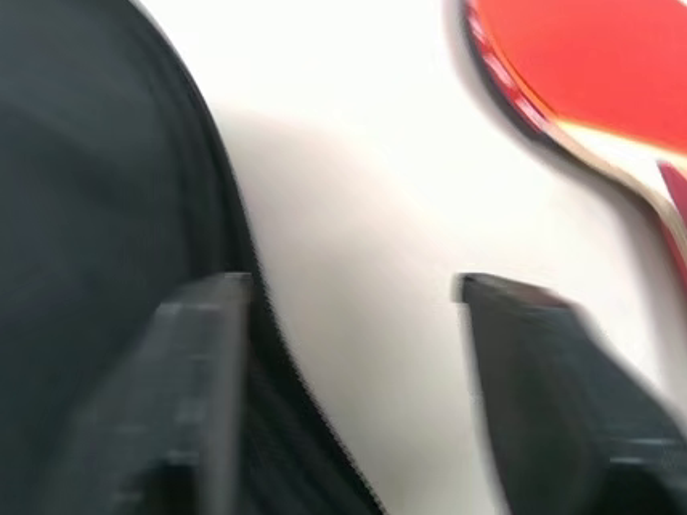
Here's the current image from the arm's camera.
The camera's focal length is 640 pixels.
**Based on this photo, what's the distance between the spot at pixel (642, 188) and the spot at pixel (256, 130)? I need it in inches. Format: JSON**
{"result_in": 5}

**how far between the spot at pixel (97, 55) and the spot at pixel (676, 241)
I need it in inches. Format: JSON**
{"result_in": 7}

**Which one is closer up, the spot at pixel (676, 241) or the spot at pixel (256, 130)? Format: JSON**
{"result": "spot at pixel (256, 130)"}

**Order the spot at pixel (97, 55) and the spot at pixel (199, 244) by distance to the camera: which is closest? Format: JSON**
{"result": "spot at pixel (199, 244)"}

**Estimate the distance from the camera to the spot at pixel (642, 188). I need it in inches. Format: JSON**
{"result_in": 9}

